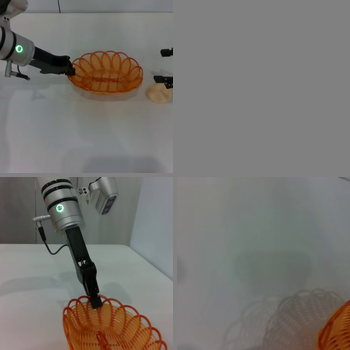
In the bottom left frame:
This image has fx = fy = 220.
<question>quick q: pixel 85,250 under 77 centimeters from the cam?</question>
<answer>Yes</answer>
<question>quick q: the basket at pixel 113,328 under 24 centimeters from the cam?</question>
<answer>No</answer>
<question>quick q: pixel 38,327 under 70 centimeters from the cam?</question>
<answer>Yes</answer>
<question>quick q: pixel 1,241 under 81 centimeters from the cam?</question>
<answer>No</answer>
